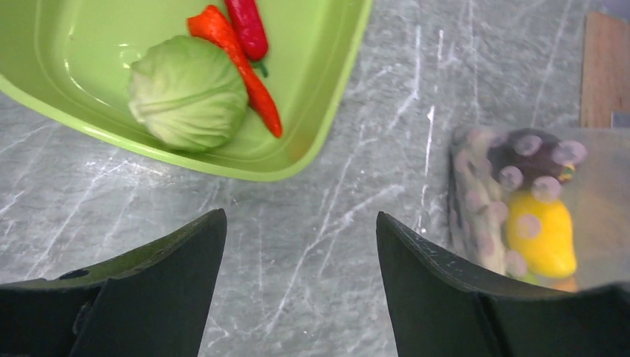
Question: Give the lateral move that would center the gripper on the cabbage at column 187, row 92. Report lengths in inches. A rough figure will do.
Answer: Left 4 inches

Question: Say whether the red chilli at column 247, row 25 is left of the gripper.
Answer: Yes

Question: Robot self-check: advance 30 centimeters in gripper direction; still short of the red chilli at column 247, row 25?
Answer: No

